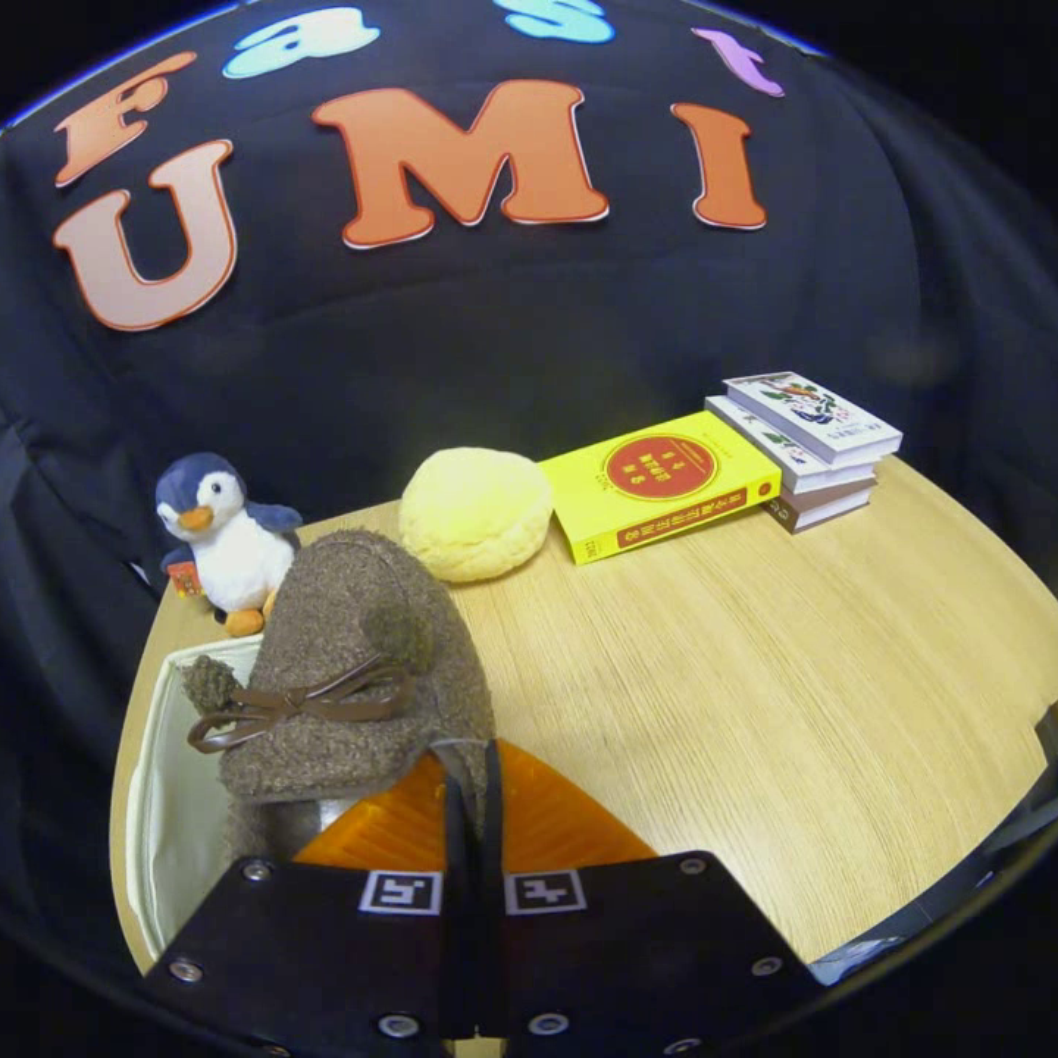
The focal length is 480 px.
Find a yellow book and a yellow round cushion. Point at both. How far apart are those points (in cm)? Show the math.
Yellow book: pixel (675, 475), depth ≈ 52.7 cm
Yellow round cushion: pixel (479, 497), depth ≈ 47.0 cm
Gap across the image ≈ 23.3 cm
Depth gap = 52.7 - 47.0 = 5.7 cm
Total distance = √(gap across the image² + depth gap²) = √(23.3² + 5.7²) = 24.0 cm
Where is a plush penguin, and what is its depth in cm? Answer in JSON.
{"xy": [237, 534], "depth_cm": 47.9}
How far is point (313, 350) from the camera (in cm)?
60.7
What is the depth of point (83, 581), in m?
0.662
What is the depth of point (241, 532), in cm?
48.3
